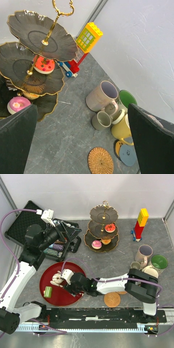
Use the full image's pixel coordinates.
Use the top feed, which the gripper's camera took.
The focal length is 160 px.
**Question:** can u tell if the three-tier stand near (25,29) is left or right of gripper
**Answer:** Left

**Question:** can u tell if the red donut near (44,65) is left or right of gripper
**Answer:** Left

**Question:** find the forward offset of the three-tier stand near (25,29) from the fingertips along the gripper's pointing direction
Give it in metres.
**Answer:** About 0.254 m

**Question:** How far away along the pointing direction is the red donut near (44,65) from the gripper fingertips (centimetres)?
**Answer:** About 26.7 cm

